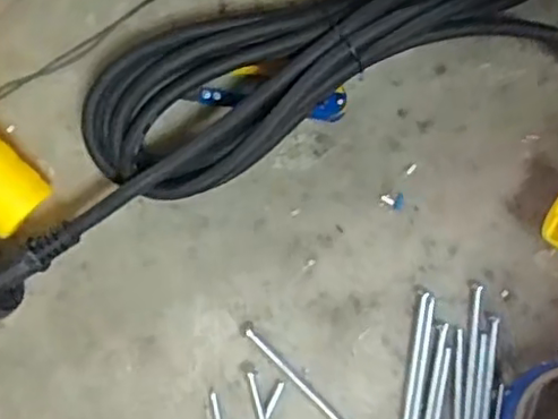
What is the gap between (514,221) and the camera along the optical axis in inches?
12.37

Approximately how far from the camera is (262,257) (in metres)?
0.320

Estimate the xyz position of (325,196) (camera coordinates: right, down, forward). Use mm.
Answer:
(21, -6, 322)

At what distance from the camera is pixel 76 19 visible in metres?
0.345

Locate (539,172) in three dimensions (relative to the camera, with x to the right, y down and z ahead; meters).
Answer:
(0.118, -0.017, 0.316)

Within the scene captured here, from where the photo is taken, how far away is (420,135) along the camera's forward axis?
323mm

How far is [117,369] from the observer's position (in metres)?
0.314

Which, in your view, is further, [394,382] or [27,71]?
[27,71]

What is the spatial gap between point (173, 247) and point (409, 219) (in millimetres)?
107

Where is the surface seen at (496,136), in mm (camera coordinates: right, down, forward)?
(100, -34, 320)

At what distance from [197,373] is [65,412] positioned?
0.192ft

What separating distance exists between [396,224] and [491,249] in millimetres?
43

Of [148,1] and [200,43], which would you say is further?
[148,1]

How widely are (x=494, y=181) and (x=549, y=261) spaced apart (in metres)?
0.042

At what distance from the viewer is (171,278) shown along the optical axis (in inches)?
12.67

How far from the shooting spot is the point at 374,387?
0.305m

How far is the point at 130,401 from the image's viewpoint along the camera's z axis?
313 mm

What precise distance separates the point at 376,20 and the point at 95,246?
159mm

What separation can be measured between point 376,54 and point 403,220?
75 millimetres

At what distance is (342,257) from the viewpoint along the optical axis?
1.042 ft

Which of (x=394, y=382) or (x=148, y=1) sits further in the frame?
(x=148, y=1)
